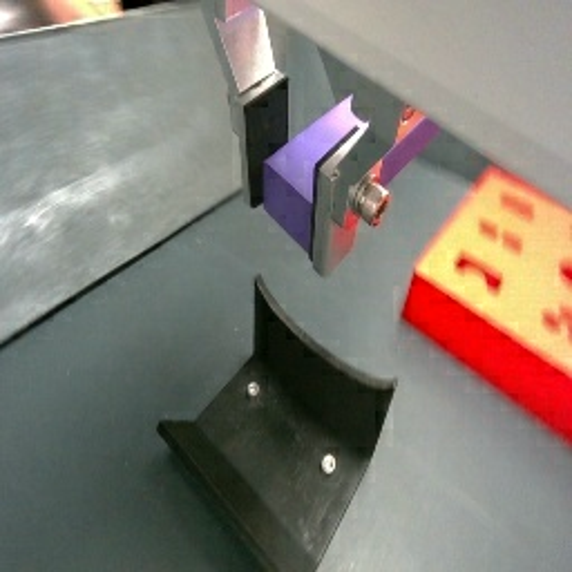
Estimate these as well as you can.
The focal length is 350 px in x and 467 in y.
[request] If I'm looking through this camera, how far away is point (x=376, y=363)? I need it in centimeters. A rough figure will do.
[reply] 33
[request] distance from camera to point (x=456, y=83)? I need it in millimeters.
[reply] 63
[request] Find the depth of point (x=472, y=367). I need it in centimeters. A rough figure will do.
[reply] 33
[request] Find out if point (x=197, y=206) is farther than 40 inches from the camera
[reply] No.
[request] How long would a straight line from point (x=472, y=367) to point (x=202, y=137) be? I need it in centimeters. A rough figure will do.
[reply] 38
